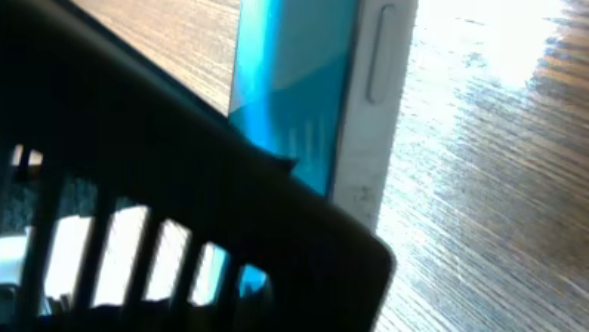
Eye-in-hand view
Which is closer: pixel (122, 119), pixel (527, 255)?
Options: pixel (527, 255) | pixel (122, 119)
pixel (122, 119)
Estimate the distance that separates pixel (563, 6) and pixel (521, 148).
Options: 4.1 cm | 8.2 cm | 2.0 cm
4.1 cm
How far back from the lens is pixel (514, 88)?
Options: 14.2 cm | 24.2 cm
14.2 cm
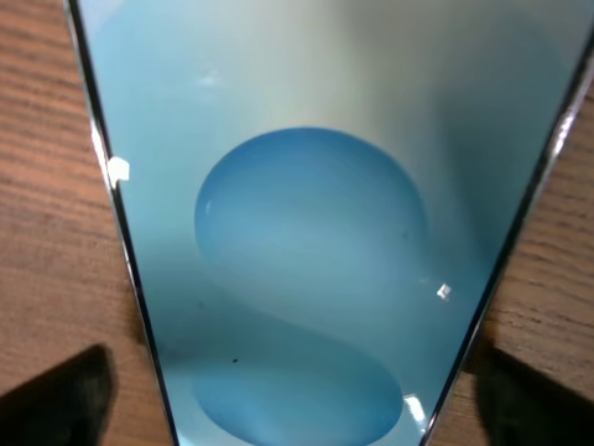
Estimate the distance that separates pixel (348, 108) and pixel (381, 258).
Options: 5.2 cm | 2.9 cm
2.9 cm
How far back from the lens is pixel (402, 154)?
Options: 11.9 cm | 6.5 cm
6.5 cm
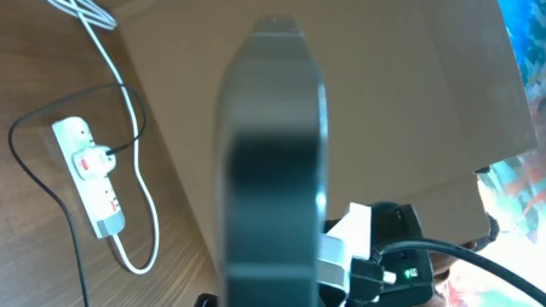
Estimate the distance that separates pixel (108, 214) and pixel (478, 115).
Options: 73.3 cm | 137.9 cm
73.3 cm
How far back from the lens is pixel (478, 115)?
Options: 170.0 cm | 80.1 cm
80.1 cm
